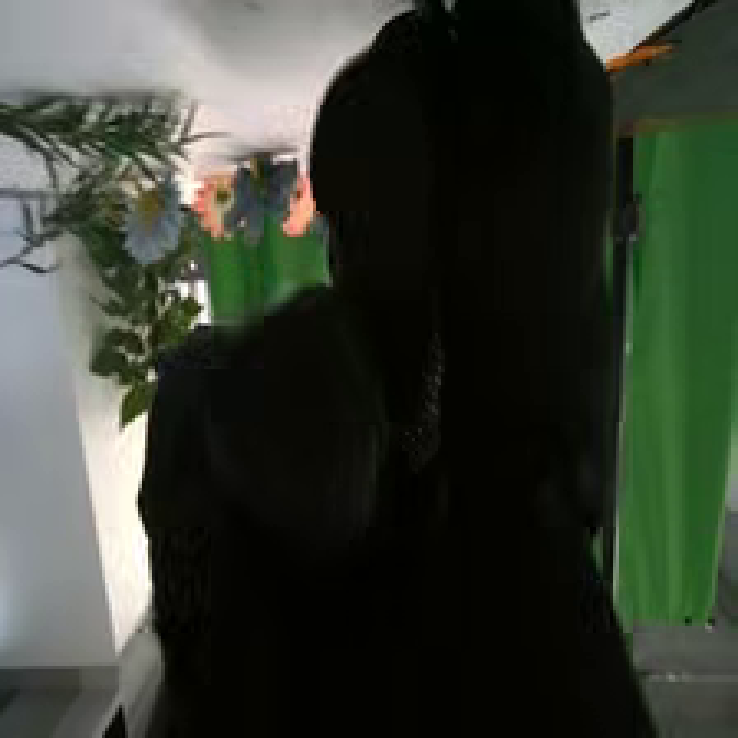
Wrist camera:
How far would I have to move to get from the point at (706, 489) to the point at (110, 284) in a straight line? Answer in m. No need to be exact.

3.4

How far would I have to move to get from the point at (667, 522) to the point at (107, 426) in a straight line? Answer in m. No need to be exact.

3.3

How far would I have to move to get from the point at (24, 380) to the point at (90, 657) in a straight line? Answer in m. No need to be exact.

1.2

